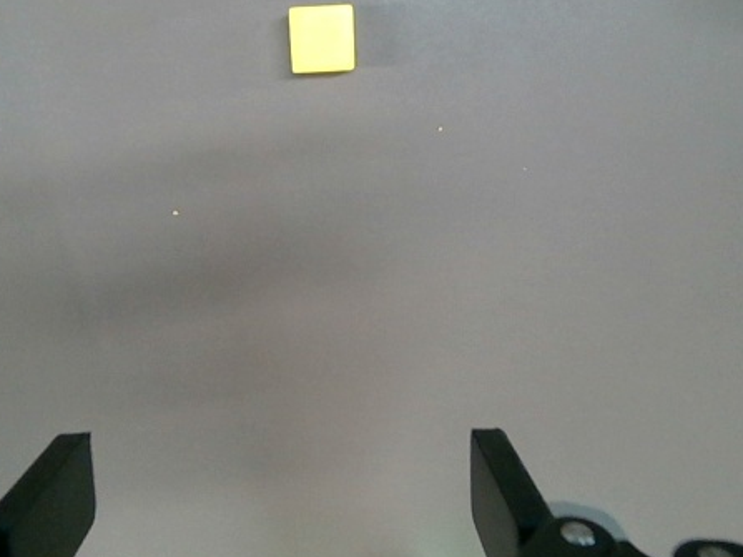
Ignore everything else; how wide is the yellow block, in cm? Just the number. 5
